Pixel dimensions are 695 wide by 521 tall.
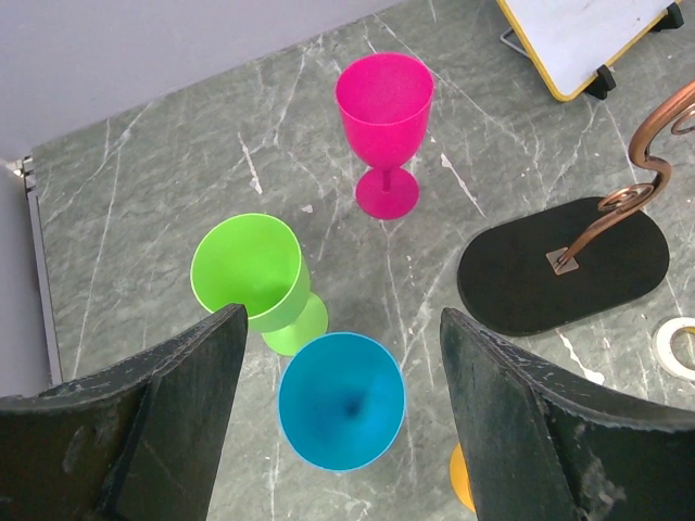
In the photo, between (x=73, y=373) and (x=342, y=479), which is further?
(x=73, y=373)

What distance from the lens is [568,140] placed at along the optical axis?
51.6cm

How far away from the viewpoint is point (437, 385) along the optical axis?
42.1cm

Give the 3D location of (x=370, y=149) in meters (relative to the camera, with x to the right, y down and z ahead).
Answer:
(0.022, -0.102, 0.381)

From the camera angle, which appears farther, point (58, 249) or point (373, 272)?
point (58, 249)

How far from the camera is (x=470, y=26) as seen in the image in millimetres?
604

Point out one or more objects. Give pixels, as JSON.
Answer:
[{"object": "pink glass", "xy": [383, 103]}, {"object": "blue glass", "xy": [343, 403]}, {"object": "green glass", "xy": [248, 266]}]

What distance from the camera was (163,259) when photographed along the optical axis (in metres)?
0.505

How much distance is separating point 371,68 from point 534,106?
0.270m

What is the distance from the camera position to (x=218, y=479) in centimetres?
40.7

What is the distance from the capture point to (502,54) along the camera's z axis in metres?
0.578

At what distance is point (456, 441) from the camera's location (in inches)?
15.76

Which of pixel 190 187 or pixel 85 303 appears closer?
pixel 85 303

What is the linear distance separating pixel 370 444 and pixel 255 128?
1.419 ft

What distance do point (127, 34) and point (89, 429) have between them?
0.598 metres

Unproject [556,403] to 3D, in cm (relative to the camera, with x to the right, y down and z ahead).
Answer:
(3.5, 2.3, 7.1)

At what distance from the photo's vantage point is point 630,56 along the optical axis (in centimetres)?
55.6

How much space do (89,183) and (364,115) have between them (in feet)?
1.285
